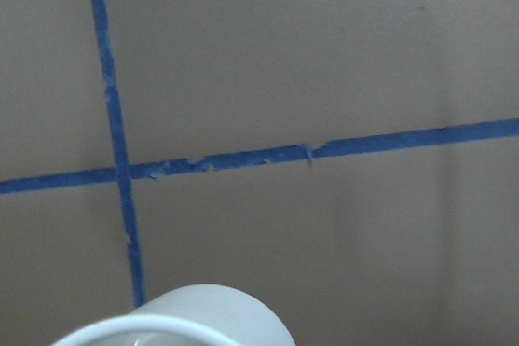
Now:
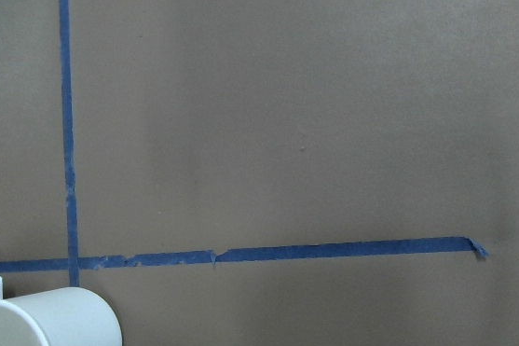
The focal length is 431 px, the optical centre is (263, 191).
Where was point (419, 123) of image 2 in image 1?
out of view
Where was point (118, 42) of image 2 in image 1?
out of view
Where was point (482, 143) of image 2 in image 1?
out of view
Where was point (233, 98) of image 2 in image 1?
out of view
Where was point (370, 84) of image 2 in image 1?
out of view
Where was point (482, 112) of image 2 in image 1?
out of view
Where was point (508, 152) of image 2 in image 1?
out of view
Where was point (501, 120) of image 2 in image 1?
out of view
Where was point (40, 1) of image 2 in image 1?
out of view
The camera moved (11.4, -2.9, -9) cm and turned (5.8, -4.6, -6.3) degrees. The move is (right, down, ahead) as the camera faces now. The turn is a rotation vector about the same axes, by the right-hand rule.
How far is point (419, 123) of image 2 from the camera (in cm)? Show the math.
Same point in image 1: out of view, so can't triangulate
Estimated depth ≈ 30.1 cm
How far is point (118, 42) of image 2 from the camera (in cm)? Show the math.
Same point in image 1: out of view, so can't triangulate
Estimated depth ≈ 36.6 cm
